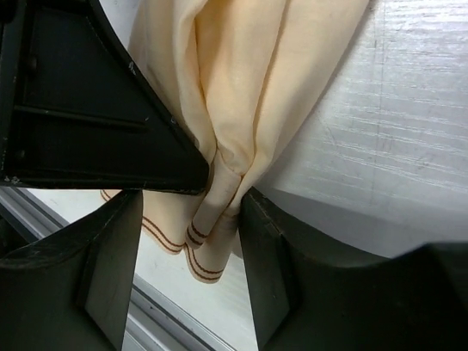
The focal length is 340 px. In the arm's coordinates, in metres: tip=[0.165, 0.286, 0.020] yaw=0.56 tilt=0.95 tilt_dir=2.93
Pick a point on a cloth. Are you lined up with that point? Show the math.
Cloth: pixel (245, 24)
Spot straight below the gripper: (212, 175)
Gap right in the picture ≈ 0.030 m
Gap up in the picture ≈ 0.066 m
Picture right, in the arm's axes = (cos(yaw), sin(yaw)) = (cos(0.56), sin(0.56)) = (0.847, 0.531)
Picture up, in the arm's axes = (-sin(yaw), cos(yaw)) = (-0.531, 0.847)
Move = gap right × picture right + gap up × picture up = 0.030 × (0.847, 0.531) + 0.066 × (-0.531, 0.847) = (-0.010, 0.072) m
New position = tip + move = (0.165, 0.286) + (-0.010, 0.072) = (0.155, 0.358) m
Distance to move = √((-0.010)² + 0.072²) = 0.073 m
Lined up (within 0.02 m)? 0.073 ≥ 0.02, so no
